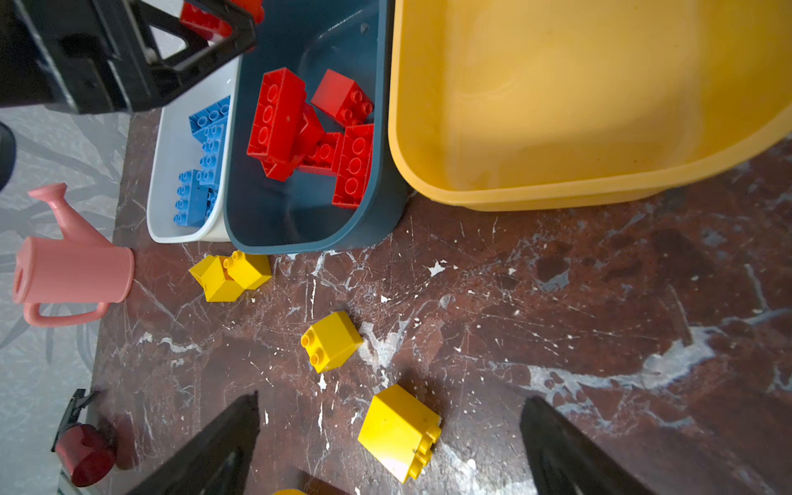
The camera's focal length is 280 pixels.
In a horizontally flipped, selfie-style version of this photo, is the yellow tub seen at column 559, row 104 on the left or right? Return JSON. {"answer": "left"}
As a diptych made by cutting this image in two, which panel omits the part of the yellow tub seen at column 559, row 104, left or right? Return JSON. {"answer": "left"}
